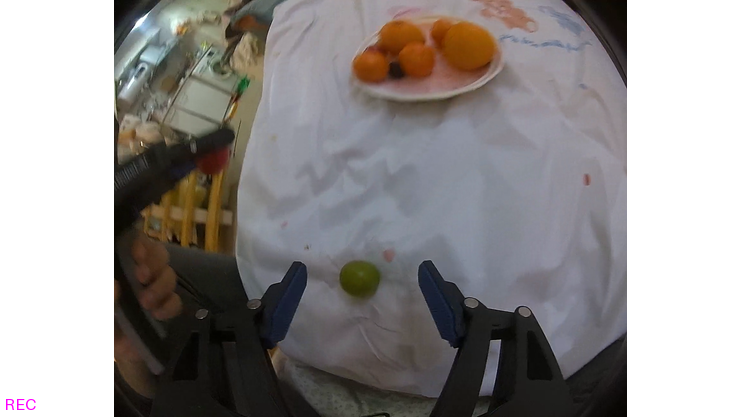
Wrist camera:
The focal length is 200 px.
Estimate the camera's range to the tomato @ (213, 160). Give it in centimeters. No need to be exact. 12
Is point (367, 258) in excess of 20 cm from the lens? No
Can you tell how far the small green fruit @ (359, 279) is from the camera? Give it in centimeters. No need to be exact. 14
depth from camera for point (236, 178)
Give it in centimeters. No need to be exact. 131
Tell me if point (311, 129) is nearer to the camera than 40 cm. Yes
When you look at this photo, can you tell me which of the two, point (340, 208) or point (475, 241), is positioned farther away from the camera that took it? point (340, 208)
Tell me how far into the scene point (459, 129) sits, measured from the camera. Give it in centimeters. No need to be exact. 16
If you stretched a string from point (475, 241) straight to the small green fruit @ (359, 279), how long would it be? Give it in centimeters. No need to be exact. 9
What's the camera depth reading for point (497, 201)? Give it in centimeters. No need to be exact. 12
